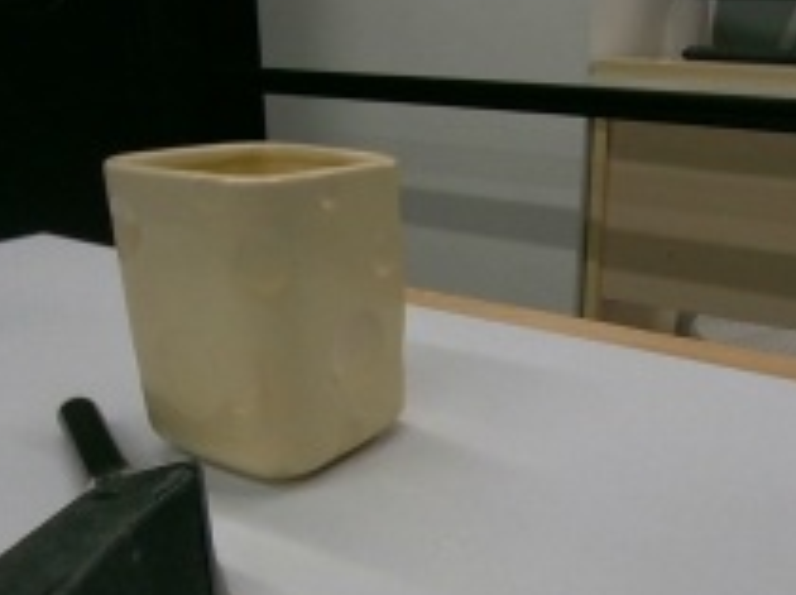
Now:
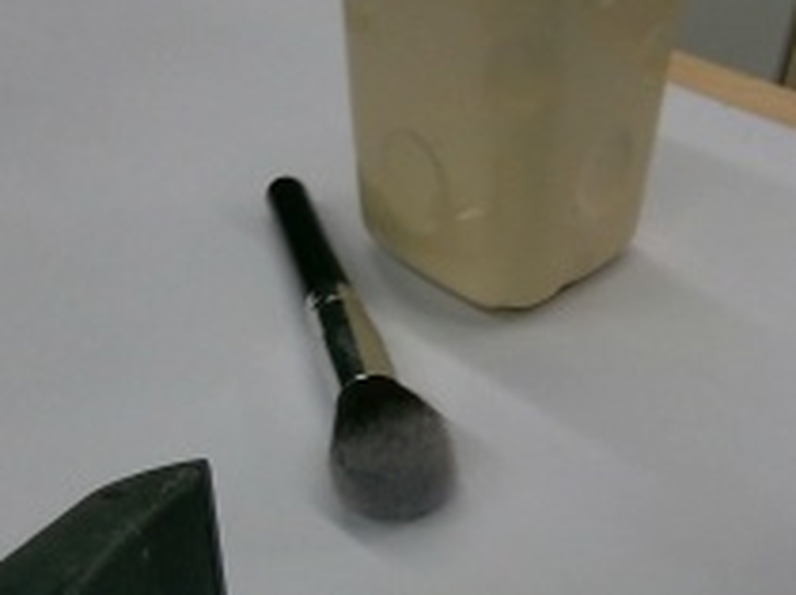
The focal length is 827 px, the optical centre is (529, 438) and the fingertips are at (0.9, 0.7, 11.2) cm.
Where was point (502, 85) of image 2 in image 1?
[247, 278]
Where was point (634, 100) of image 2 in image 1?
[373, 286]
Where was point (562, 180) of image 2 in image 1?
[317, 354]
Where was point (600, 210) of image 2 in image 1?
[360, 380]
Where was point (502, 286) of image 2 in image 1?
[278, 456]
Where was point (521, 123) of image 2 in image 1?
[269, 309]
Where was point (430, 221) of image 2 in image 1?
[206, 407]
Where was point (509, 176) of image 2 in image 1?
[266, 350]
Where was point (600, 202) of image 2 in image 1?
[359, 374]
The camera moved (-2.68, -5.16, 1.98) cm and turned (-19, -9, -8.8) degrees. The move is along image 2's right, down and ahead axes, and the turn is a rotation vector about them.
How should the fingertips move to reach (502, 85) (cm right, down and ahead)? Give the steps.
Same point in image 1: (247, 278)
Lens distortion: small
Without the rotation = (247, 278) rotated by (19, 9, 8.8) degrees = (410, -62)
Parallax in y = -62 − 85 = -147 px
Pixels from centre = -62 − 438 = -500 px
Depth = (focal length × move down − pixels from centre × move ahead) / parallax = (827 × (-5.16) − (-500) × 1.98) / (-147) = (-4267.32 − (-990)) / (-147) = -3277.32 / (-147) = 22.3 cm
Right of the camera = (x − centre x) × depth / focal length = (502 − 529) × 22.3 / 827 = -0.7 cm
Down from the camera = (y − centre y) × depth / focal length = (85 − 438) × 22.3 / 827 = -9.5 cm
Offset = (right, down, depth) − fingertips = (-0.7, -9.5, 22.3) − (0.9, 0.7, 11.2) = (-1.6, -10.2, 11.1) cm
Between the fingers? no
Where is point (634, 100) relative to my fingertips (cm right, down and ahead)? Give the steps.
Same point in image 1: (373, 286)
Lens distortion: small
Without the rotation = (373, 286) rotated by (19, 9, 8.8) degrees = (544, -38)
Parallax in y = -38 − 100 = -138 px
Pixels from centre = -38 − 438 = -476 px
Depth = (focal length × move down − pixels from centre × move ahead) / parallax = (827 × (-5.16) − (-476) × 1.98) / (-138) = (-4267.32 − (-942.48)) / (-138) = -3324.84 / (-138) = 24.1 cm
Right of the camera = (x − centre x) × depth / focal length = (634 − 529) × 24.1 / 827 = 3.1 cm
Down from the camera = (y − centre y) × depth / focal length = (100 − 438) × 24.1 / 827 = -9.8 cm
Offset = (right, down, depth) − fingertips = (3.1, -9.8, 24.1) − (0.9, 0.7, 11.2) = (2.2, -10.5, 12.9) cm
Between the fingers? no
